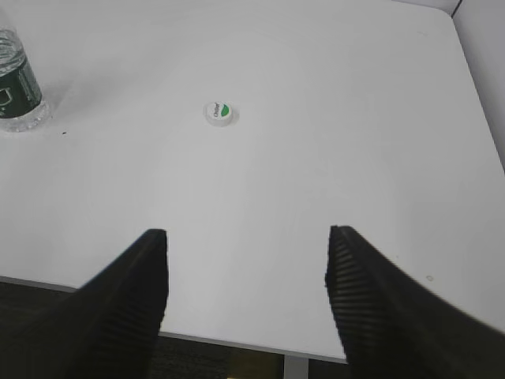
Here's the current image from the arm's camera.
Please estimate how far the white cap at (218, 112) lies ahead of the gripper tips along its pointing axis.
34.1 cm
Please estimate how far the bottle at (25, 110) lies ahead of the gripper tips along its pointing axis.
29.9 cm
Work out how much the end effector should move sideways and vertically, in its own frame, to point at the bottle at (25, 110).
left 22.5 cm, down 3.2 cm
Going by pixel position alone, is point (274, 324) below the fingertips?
yes
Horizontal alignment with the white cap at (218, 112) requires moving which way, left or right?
left
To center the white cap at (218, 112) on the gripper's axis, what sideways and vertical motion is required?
left 3.2 cm, down 4.7 cm
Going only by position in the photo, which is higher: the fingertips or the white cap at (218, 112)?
the white cap at (218, 112)
